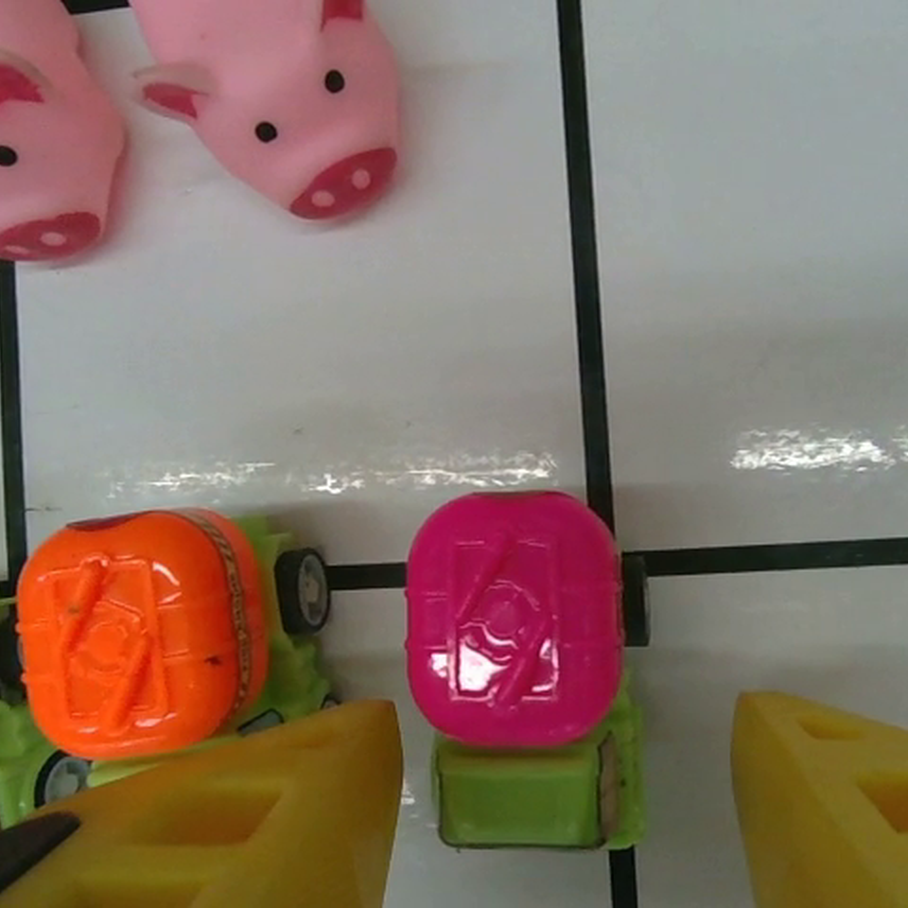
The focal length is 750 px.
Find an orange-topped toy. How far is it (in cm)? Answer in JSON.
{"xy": [142, 606], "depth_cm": 8.6}
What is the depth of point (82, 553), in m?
0.087
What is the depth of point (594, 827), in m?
0.094
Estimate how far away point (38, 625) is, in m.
0.087
